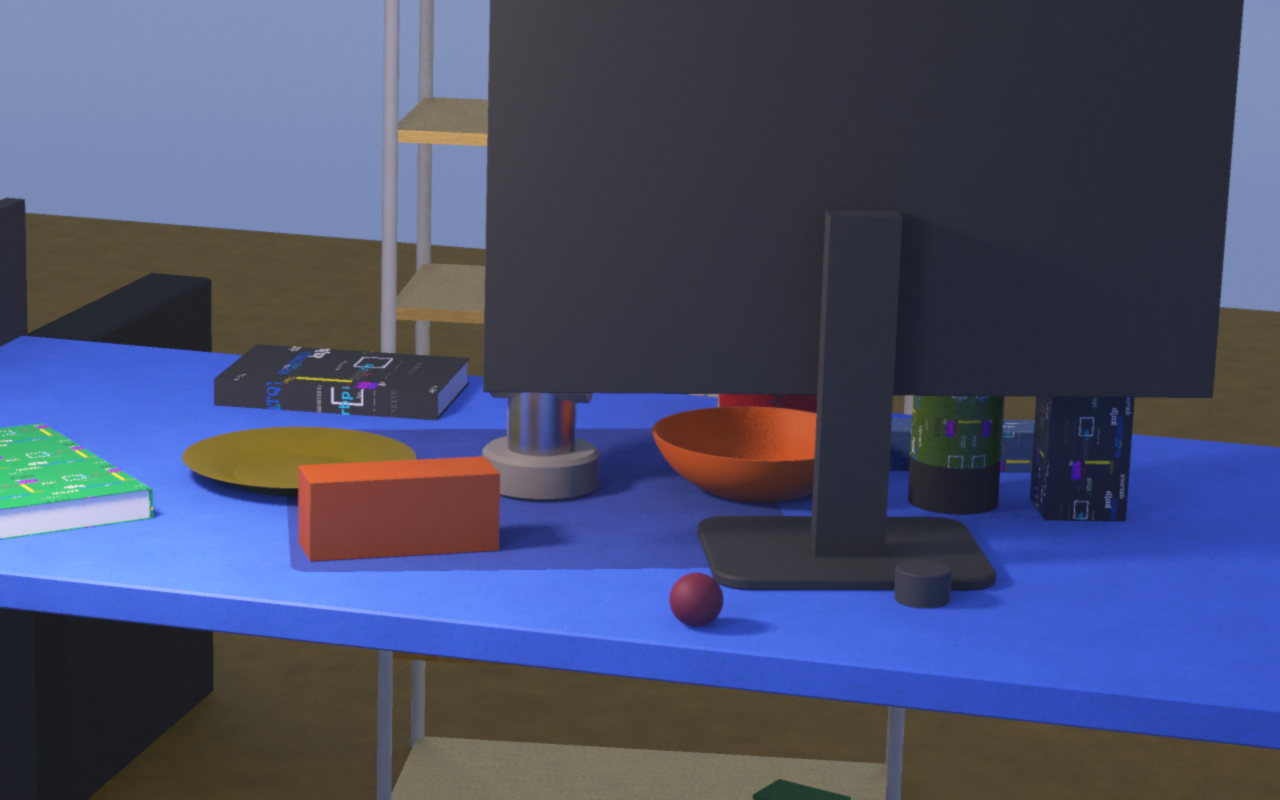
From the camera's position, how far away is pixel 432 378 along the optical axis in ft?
9.30

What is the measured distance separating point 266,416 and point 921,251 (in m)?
0.72

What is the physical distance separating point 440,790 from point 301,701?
41.3 cm

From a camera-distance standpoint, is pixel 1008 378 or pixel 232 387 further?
pixel 232 387

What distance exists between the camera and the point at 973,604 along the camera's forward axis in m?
2.30

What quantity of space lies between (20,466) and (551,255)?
504 mm

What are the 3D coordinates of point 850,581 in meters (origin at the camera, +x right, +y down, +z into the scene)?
(0.160, 0.138, 2.321)

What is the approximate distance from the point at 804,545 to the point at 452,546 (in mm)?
277

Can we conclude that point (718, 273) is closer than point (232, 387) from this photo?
Yes

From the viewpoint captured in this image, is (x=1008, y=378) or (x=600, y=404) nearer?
(x=1008, y=378)

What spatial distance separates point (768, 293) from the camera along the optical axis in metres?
2.34

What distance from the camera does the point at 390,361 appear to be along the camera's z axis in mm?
2894

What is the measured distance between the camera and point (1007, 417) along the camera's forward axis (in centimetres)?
585.8

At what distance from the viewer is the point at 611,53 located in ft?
7.50

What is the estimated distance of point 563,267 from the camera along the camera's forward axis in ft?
7.63

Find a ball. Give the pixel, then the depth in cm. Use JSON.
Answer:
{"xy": [696, 599], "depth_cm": 220.8}

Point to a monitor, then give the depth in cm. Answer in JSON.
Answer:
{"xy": [856, 224], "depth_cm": 230.9}

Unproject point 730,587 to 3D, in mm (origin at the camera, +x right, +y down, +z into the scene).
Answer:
(69, 143, 2320)

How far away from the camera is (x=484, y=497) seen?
2.38 m
